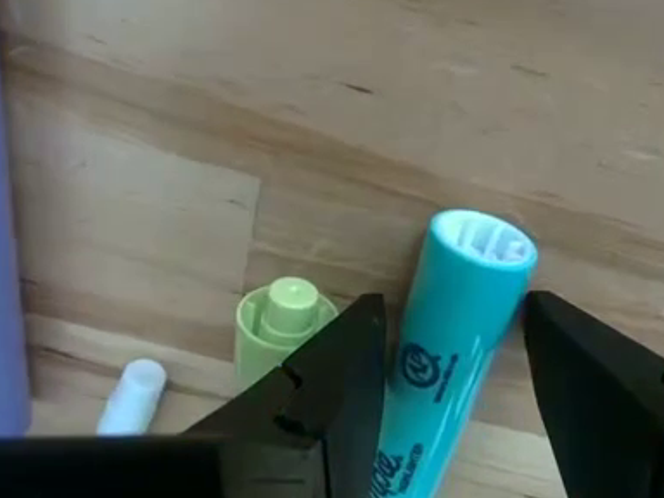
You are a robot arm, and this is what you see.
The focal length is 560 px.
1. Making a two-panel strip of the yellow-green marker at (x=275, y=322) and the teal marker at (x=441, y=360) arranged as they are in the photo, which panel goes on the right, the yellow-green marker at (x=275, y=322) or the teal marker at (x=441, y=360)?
the teal marker
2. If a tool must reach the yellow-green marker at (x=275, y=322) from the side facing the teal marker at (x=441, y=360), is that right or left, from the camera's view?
right
